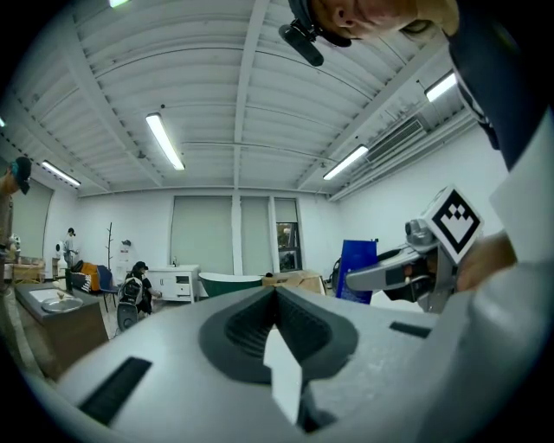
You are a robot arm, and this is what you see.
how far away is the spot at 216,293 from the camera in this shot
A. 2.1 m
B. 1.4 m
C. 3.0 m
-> A. 2.1 m
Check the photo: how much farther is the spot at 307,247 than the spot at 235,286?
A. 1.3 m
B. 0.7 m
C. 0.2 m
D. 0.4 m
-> A. 1.3 m
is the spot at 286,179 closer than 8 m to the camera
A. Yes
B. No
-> A. Yes
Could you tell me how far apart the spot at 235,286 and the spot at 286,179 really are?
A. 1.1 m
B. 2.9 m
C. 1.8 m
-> B. 2.9 m
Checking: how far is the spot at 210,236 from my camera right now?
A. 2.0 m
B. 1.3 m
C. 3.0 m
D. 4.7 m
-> C. 3.0 m
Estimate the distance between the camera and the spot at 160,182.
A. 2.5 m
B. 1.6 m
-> A. 2.5 m
